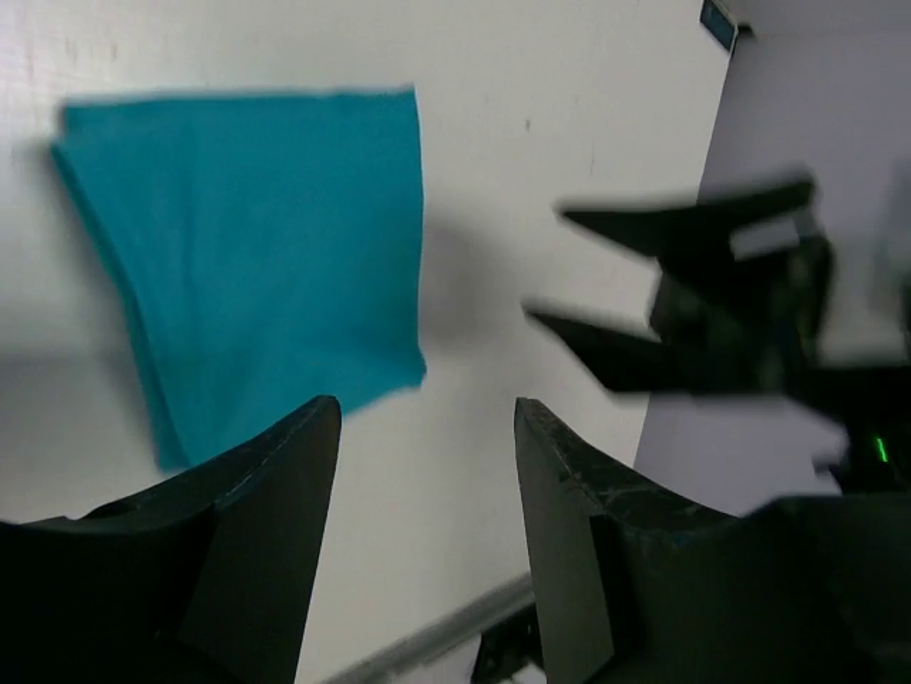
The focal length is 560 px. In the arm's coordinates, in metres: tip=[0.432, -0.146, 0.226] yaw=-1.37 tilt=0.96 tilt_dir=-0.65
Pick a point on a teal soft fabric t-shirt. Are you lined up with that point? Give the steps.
Teal soft fabric t-shirt: pixel (254, 221)
Where the gripper would land, going straight down: (172, 307)
Gap right in the image ≈ 0.046 m
Gap up in the image ≈ 0.036 m
Image right, in the arm's axes = (cos(yaw), sin(yaw)) = (cos(-1.37), sin(-1.37)) = (0.199, -0.980)
Image up, in the arm's axes = (-sin(yaw), cos(yaw)) = (0.980, 0.199)
Move = gap right × image right + gap up × image up = 0.046 × (0.199, -0.980) + 0.036 × (0.980, 0.199) = (0.044, -0.038) m
Goal = tip + move = (0.432, -0.146) + (0.044, -0.038) = (0.476, -0.184) m
Length of the move = √(0.044² + (-0.038)²) = 0.058 m
Lined up (within 0.02 m)? 0.058 ≥ 0.02, so no
